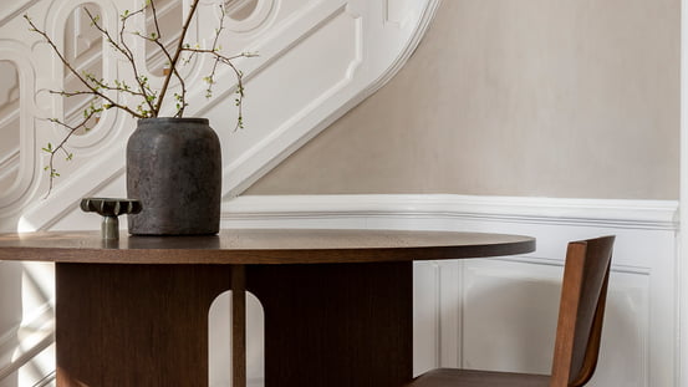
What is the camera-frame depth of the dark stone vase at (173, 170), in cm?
338.5
